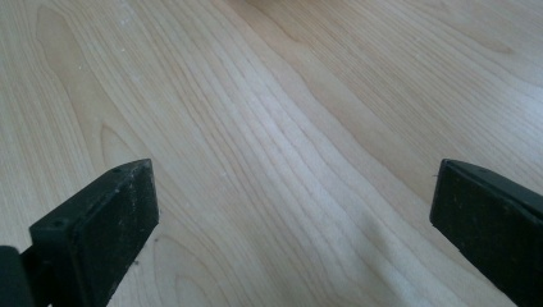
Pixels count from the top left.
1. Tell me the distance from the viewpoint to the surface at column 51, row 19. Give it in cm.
20.2 cm
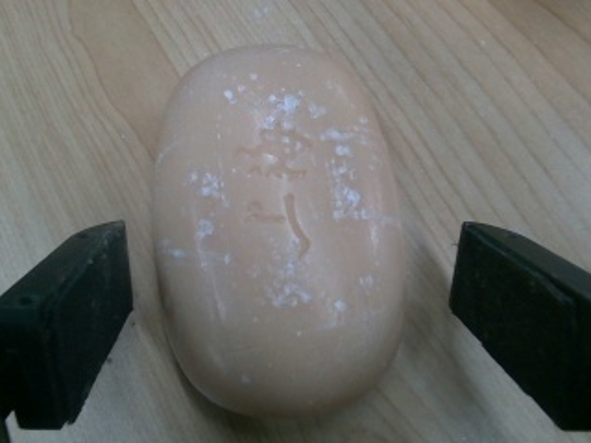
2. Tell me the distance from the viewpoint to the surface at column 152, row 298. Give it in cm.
10.4 cm
